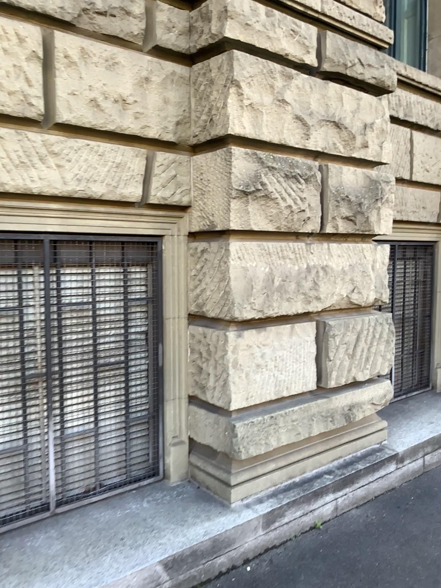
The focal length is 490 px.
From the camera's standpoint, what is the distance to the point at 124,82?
2.61m

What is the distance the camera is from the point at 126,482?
9.70 feet

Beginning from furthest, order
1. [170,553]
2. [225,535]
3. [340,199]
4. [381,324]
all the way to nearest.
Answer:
[381,324], [340,199], [225,535], [170,553]

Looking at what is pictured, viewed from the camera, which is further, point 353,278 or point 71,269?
point 353,278

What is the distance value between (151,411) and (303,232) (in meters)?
1.44

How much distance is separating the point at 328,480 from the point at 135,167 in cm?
228

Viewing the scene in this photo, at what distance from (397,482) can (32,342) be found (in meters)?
2.75

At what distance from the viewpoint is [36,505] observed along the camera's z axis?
2668mm

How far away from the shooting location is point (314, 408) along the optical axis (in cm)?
313

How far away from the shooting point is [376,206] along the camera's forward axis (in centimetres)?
341

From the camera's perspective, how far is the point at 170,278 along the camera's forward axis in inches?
114

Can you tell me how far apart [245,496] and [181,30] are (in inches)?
106

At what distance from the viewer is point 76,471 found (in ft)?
9.27

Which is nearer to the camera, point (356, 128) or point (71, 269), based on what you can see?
point (71, 269)

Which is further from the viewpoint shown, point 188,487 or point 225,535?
point 188,487

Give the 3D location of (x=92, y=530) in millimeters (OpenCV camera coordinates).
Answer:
(-662, 1259, 2527)

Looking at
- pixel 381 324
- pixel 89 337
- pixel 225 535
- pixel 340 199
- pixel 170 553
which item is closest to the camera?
pixel 170 553

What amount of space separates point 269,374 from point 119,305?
3.22ft

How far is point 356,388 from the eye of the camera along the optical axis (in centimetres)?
340

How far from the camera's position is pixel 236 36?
2.74 metres

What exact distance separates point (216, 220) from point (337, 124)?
118 centimetres

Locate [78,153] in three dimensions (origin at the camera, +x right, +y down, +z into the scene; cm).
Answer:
(-72, -68, 247)

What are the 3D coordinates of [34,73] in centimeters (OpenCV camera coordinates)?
(-88, -102, 232)
